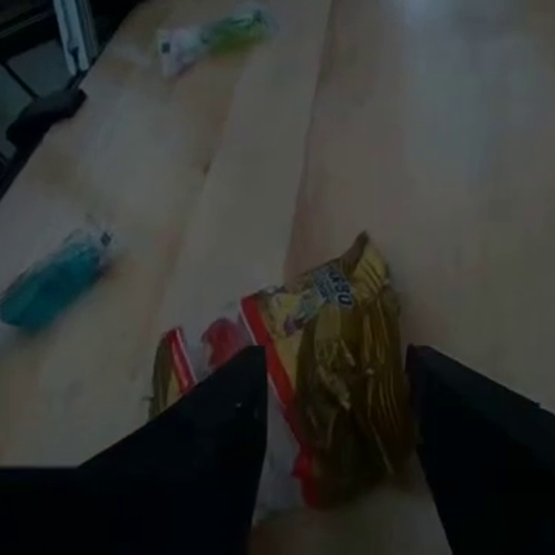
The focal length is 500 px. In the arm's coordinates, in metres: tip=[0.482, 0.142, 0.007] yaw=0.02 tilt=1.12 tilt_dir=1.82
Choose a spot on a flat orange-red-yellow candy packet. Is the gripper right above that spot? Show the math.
Flat orange-red-yellow candy packet: at (321, 363)
Where the gripper would land: (351, 376)
Gap right in the picture ~ -0.007 m
Gap up in the picture ~ 0.005 m
Picture right, in the arm's axes = (cos(yaw), sin(yaw)) = (cos(0.02), sin(0.02)) = (1.000, 0.020)
Picture up, in the arm's axes = (-sin(yaw), cos(yaw)) = (-0.020, 1.000)
Move = gap right * picture right + gap up * picture up = -0.007 * (1.000, 0.020) + 0.005 * (-0.020, 1.000) = (-0.007, 0.005) m
Target = tip + move = (0.482, 0.142) + (-0.007, 0.005) = (0.475, 0.147) m
Distance to move = sqrt((-0.007)**2 + 0.005**2) = 0.009 m
Lined up (within 0.02 m)? 0.009 < 0.02, so yes
